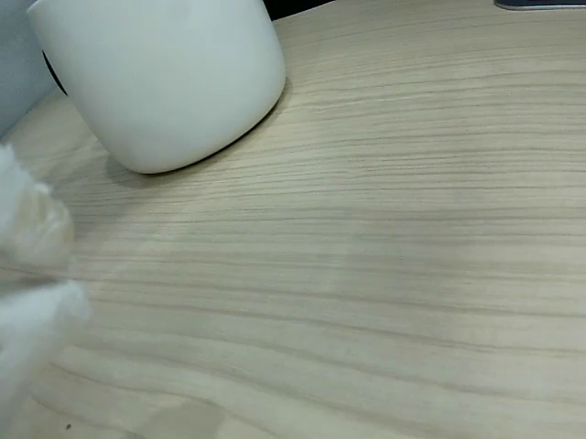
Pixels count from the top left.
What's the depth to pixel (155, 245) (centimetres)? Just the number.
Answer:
16.1
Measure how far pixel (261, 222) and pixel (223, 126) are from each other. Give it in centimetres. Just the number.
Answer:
4.8
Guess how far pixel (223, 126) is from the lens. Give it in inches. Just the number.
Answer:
7.0
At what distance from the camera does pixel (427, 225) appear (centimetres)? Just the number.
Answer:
12.1
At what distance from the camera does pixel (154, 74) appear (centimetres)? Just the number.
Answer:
15.7
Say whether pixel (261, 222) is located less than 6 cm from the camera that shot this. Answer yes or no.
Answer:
no
